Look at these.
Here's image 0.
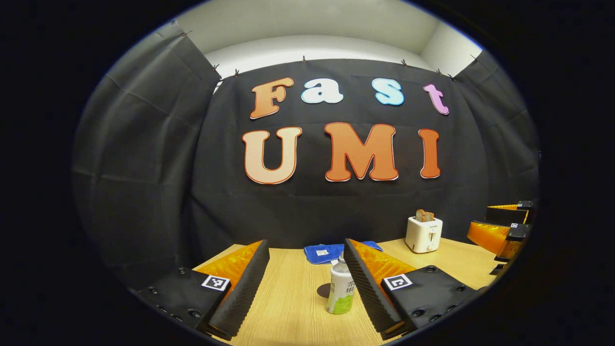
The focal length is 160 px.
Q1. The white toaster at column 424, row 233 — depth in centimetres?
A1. 48.2

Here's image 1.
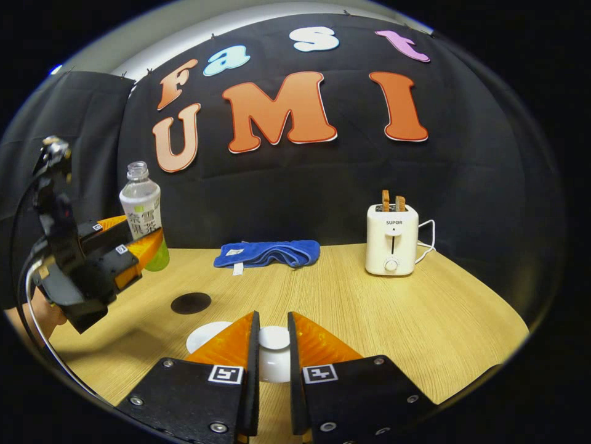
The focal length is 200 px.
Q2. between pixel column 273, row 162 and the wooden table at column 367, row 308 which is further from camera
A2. pixel column 273, row 162

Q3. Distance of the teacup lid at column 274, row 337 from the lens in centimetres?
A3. 11.0

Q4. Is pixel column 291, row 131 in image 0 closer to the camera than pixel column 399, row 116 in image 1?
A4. no

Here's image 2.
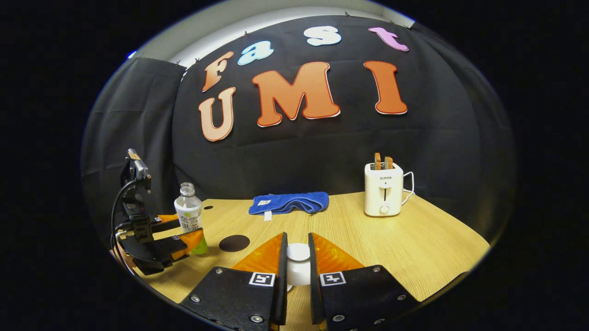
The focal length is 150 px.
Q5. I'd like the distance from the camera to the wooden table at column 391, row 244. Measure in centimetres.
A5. 25.7

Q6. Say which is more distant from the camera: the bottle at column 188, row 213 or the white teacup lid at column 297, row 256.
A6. bottle

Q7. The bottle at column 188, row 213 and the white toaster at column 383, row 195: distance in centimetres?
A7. 49.5

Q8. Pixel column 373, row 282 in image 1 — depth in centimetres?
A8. 41.8

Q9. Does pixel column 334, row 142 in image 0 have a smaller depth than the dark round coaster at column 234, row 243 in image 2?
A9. no

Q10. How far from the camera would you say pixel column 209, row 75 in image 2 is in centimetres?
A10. 71.2

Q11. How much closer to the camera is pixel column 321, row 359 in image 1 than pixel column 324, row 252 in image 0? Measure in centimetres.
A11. 54.2

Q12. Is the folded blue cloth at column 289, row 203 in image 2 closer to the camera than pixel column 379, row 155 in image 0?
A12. yes

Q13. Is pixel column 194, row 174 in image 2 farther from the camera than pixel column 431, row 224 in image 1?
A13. yes

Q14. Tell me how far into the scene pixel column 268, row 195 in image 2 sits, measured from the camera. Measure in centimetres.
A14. 71.9

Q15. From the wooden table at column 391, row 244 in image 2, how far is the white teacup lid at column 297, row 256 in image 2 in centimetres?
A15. 29.8

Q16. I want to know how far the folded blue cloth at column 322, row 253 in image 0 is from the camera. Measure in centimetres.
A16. 61.6

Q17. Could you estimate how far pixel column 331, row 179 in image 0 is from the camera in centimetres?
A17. 69.2

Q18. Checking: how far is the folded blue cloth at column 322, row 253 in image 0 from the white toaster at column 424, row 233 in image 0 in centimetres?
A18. 46.1

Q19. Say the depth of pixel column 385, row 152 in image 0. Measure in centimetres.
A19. 69.7

